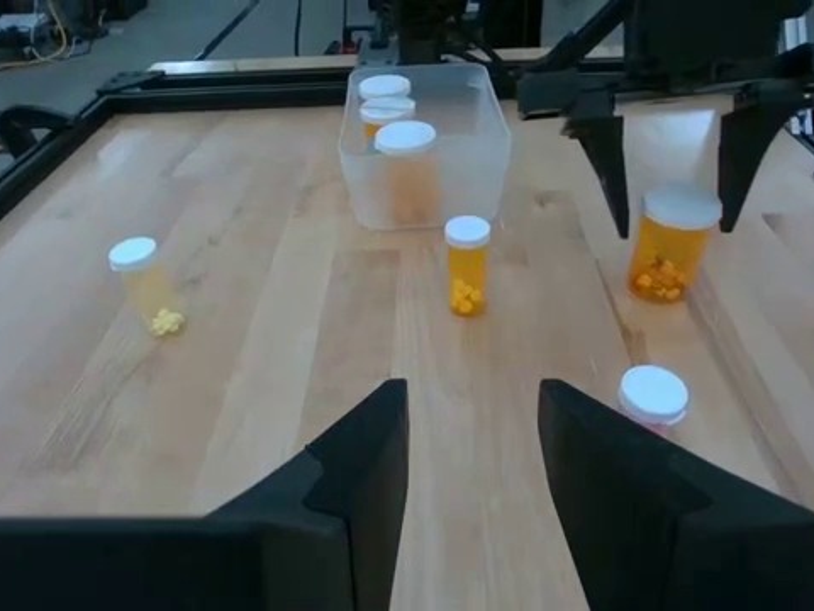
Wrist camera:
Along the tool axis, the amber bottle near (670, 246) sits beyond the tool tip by 23 cm.
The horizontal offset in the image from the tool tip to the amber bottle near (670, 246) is 14 cm right.
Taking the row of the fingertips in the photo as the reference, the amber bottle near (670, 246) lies above it.
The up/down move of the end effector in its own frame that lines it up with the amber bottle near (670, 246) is 2 cm down.
